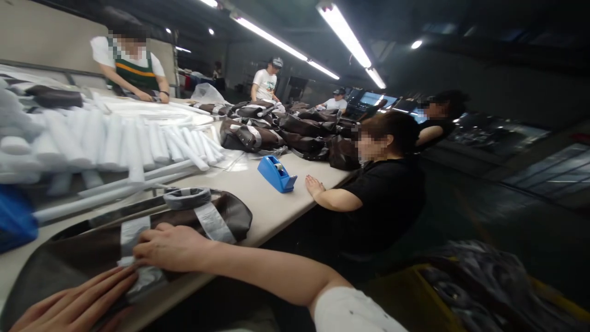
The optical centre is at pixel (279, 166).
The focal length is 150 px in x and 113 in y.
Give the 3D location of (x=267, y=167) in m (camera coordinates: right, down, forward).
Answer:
(-0.053, 0.008, 0.655)

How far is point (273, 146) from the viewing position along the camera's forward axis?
35.82 inches

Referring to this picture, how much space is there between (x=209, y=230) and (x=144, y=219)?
154 millimetres

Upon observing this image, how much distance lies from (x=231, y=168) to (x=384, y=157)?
64.2 cm

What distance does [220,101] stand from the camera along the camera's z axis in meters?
1.587

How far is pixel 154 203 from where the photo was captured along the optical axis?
0.371m

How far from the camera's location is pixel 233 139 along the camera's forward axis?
768 millimetres

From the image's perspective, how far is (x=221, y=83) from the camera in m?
6.957

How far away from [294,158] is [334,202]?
0.569 metres

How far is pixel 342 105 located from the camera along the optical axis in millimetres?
2838

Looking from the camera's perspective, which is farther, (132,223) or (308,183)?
(308,183)

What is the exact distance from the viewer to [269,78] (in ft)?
7.075

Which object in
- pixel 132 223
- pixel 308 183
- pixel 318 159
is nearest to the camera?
pixel 132 223

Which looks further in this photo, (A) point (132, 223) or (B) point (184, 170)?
(B) point (184, 170)

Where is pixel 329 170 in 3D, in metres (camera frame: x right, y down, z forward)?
(0.314, 0.030, 0.920)

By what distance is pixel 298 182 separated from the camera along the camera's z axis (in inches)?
28.19

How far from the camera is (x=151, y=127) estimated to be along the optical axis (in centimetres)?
58.4

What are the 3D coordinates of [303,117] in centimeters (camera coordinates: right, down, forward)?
(25.5, -67.1, 151.6)

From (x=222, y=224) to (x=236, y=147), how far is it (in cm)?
57.5

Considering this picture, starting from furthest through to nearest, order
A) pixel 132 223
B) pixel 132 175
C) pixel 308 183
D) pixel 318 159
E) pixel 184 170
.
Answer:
pixel 318 159 > pixel 308 183 > pixel 184 170 > pixel 132 175 > pixel 132 223

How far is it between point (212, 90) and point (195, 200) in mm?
1678

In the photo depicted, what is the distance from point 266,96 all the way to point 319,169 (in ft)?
6.845

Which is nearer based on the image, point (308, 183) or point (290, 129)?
point (308, 183)
